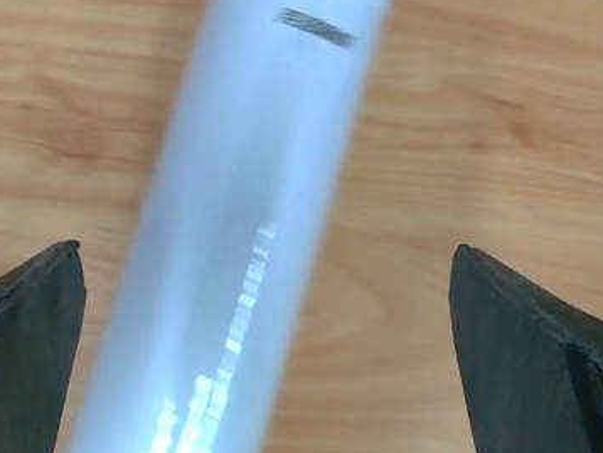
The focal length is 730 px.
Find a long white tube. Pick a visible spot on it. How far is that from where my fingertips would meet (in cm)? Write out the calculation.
Where the fingertips would meet: pixel (265, 258), depth ~ 14.9 cm
Long white tube: pixel (167, 438), depth ~ 22.8 cm
Ahead = object depth - fingertip depth = 22.8 - 14.9 = 7.9 cm
Right of the fingertips ~ -3.1 cm
Down from the fingertips ~ 6.6 cm
Distance = sqrt(ahead**2 + right**2 + down**2) = sqrt(7.9**2 + (-3.1)**2 + 6.6**2) = 10.8 cm
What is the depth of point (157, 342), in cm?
23.2
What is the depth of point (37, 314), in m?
0.116
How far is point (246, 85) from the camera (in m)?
0.242
